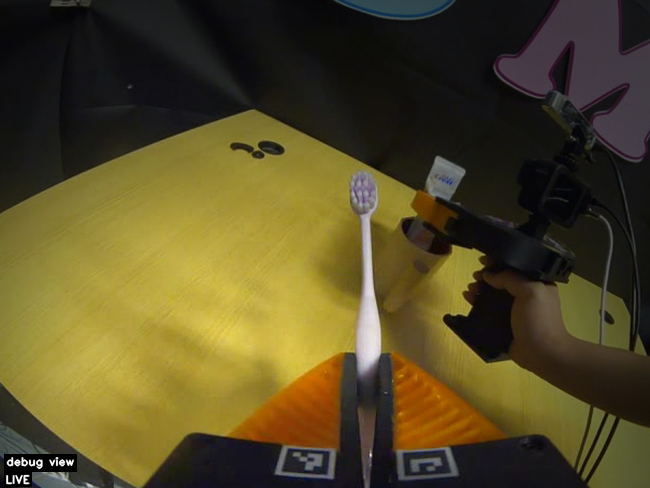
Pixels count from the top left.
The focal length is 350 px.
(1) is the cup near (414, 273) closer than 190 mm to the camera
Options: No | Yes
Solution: No
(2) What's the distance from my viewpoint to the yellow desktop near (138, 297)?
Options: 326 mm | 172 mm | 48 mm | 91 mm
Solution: 326 mm
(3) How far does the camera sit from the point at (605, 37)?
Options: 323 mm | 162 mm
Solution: 323 mm
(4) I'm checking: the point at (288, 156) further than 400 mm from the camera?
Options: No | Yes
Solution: Yes
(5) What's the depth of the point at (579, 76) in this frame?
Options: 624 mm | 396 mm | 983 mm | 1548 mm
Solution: 396 mm
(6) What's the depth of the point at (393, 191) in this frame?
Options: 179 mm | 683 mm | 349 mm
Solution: 683 mm
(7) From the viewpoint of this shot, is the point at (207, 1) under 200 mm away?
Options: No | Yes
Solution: No
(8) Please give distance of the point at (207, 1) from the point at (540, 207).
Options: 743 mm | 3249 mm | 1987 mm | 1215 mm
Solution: 743 mm
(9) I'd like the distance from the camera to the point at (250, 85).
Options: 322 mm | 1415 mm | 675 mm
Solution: 675 mm
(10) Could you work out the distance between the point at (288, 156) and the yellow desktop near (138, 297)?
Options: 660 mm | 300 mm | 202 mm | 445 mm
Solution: 445 mm
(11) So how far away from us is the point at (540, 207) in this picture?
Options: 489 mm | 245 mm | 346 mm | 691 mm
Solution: 245 mm
